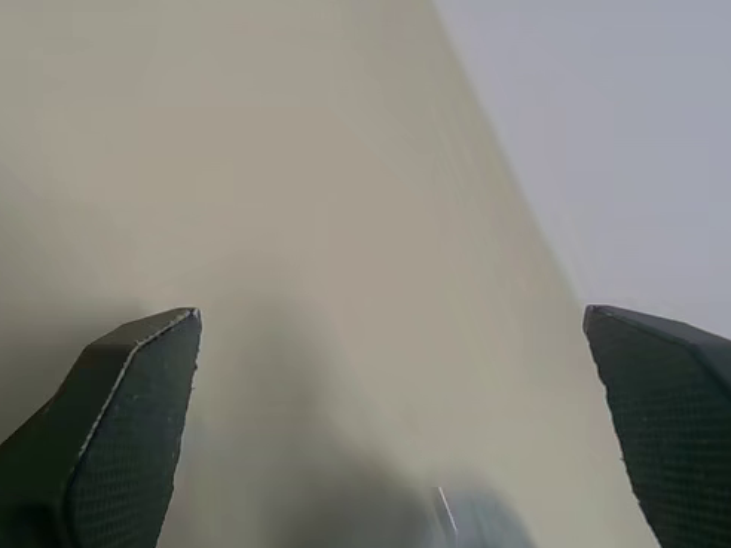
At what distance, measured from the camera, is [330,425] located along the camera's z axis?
148 millimetres

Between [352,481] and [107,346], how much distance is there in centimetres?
9.0

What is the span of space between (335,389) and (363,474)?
23 mm

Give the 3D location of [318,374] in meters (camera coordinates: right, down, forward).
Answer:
(-0.012, 0.026, 0.153)

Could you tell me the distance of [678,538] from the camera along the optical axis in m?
0.08

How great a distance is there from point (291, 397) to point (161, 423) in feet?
0.20

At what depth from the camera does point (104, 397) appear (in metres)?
0.06

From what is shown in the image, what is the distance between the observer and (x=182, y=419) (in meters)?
0.09

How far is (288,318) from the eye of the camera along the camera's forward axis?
0.494 ft

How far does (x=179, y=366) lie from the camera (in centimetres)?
8.9

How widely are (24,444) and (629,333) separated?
8.3 cm

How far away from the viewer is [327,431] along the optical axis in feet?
0.48

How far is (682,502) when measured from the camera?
7.5 cm

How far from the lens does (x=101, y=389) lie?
0.06 meters

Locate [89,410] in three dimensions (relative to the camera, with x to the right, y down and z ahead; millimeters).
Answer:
(-30, 15, 62)

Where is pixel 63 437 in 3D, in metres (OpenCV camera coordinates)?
(-0.031, 0.017, 0.059)
